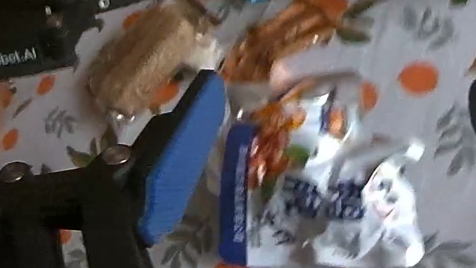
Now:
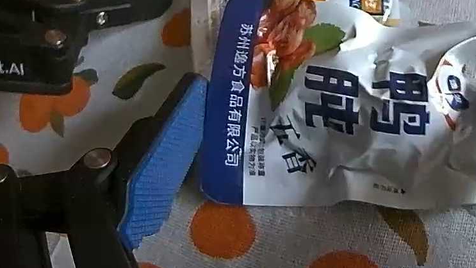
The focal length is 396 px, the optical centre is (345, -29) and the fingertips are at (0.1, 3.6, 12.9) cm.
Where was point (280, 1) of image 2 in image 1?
[266, 128]
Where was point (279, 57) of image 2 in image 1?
[266, 168]
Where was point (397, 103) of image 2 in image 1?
[343, 202]
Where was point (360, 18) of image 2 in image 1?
[323, 141]
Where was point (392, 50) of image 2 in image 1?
[343, 163]
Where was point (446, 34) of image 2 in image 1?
[384, 150]
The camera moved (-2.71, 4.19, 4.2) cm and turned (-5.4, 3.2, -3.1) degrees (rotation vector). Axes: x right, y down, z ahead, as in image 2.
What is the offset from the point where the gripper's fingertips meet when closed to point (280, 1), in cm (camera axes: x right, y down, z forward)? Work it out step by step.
Same point in image 1: (266, 128)
Lens distortion: too large to triangulate
Estimated depth: about 12.6 cm
Right of the camera = (x - centre x) * depth / focal length = (280 - 345) * 12.6 / 396 = -2.1 cm
Down from the camera = (y - centre y) * depth / focal length = (1 - (-29)) * 12.6 / 396 = 1.0 cm
Offset = (right, down, depth) - fingertips = (-2.1, 1.0, 12.6) - (0.1, 3.6, 12.9) = (-2.2, -2.6, -0.3) cm
Between the fingers? no
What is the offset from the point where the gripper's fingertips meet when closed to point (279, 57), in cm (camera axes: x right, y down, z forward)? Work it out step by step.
Same point in image 1: (266, 168)
Lens distortion: too large to triangulate
Estimated depth: about 11.5 cm
Right of the camera = (x - centre x) * depth / focal length = (279 - 345) * 11.5 / 396 = -1.9 cm
Down from the camera = (y - centre y) * depth / focal length = (57 - (-29)) * 11.5 / 396 = 2.5 cm
Offset = (right, down, depth) - fingertips = (-1.9, 2.5, 11.5) - (0.1, 3.6, 12.9) = (-2.0, -1.1, -1.4) cm
Between the fingers? maybe
